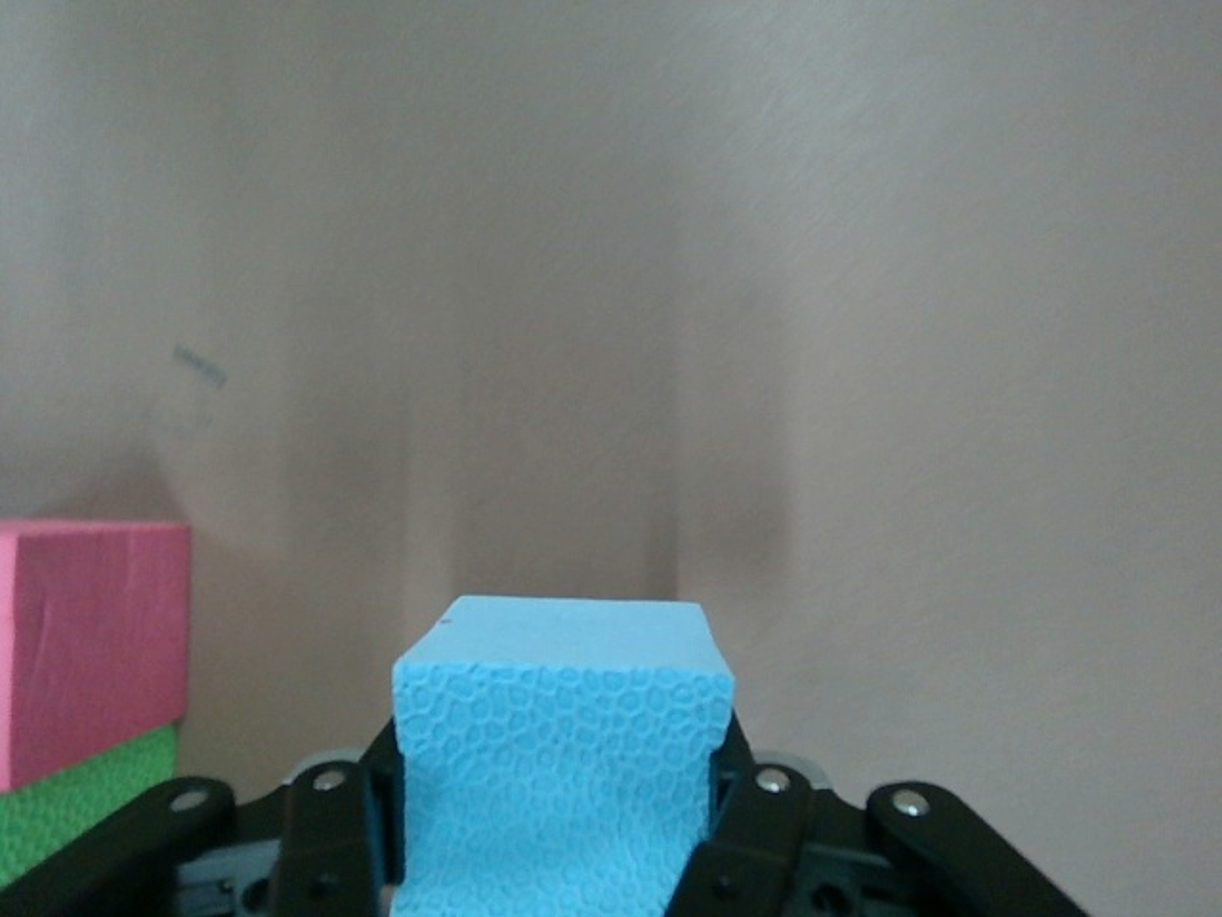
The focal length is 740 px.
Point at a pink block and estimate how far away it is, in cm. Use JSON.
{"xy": [96, 593], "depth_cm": 19.2}
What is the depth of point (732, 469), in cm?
21.0
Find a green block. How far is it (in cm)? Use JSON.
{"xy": [48, 812], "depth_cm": 18.3}
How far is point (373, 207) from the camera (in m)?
0.223
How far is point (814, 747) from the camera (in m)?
0.206
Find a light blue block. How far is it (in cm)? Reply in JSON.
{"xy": [562, 725], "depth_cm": 11.9}
